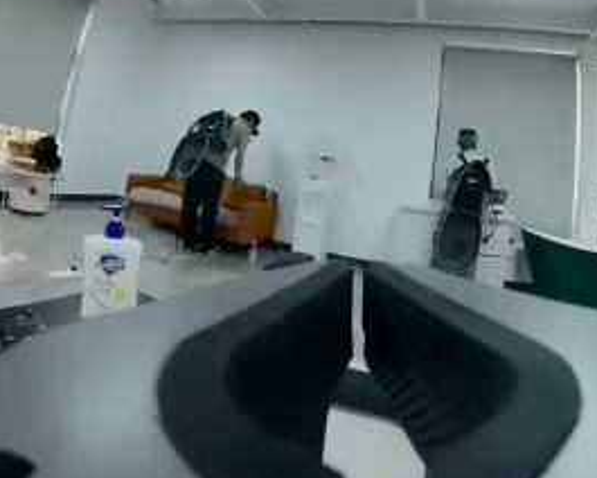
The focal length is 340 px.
the spot at (91, 197) or the spot at (253, 269) nearer to camera
A: the spot at (253, 269) B: the spot at (91, 197)
A: the spot at (253, 269)

The spot at (530, 10) is how far from the camera?
A: 4.09 m B: 1.35 m C: 2.35 m D: 0.78 m
C: 2.35 m

I want to know how far the spot at (541, 43) is from the camera.
A: 7.45 m B: 12.65 m C: 2.58 m D: 4.39 m
C: 2.58 m

Say whether the spot at (577, 93) is located less than 1.7 m from the camera that shot this.
A: Yes B: No
B: No

Are the camera and the spot at (269, 1) separated by more than 2 m?
A: No B: Yes
B: Yes

Work out how far the spot at (541, 224) is from the camera's viewpoint.
A: 3.00 m B: 1.99 m C: 6.86 m D: 4.54 m
A: 3.00 m

what is distance between the spot at (253, 269) and the spot at (269, 1)
A: 4.25 m B: 2.91 m
B: 2.91 m

Please give distance of the spot at (541, 43) from the spot at (91, 197).
A: 2.25 m B: 3.59 m C: 5.72 m
C: 5.72 m

